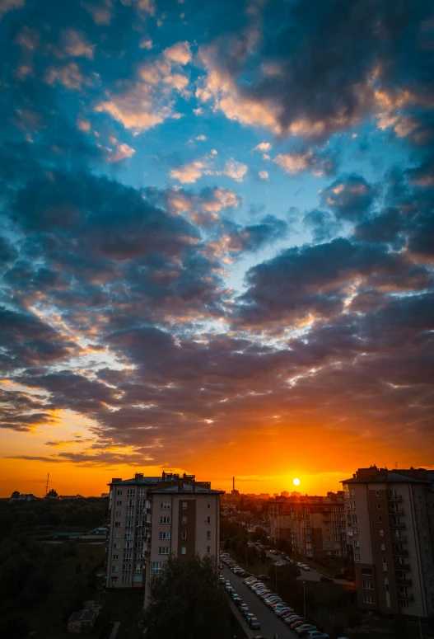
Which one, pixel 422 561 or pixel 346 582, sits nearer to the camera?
pixel 422 561

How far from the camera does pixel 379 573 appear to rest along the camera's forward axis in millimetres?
52188

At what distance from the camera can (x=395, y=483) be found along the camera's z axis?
179 ft

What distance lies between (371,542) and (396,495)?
21.0 feet

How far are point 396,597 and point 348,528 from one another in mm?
9248

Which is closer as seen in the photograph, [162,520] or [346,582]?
[162,520]

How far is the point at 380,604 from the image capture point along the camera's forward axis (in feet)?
168

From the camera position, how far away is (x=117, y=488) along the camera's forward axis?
66.0m

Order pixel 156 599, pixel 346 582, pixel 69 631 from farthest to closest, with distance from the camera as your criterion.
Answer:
pixel 346 582 > pixel 69 631 > pixel 156 599

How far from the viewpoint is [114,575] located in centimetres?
6206

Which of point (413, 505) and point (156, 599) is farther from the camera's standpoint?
point (413, 505)

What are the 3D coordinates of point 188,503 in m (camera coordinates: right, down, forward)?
(-3.08, 19.64, 47.75)

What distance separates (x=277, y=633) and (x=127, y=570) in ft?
85.1

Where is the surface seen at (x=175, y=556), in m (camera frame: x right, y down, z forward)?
(-3.93, 22.66, 42.66)

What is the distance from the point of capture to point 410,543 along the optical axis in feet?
170

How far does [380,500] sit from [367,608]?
12.1m

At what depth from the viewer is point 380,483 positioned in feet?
180

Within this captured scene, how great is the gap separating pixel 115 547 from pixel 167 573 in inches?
1262

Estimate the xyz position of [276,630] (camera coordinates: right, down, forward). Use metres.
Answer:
(6.12, 32.07, 46.12)

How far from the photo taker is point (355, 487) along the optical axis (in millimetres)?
56719

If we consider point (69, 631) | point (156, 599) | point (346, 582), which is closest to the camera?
point (156, 599)

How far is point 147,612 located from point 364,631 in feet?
82.9

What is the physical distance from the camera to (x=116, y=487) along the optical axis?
66.1 m
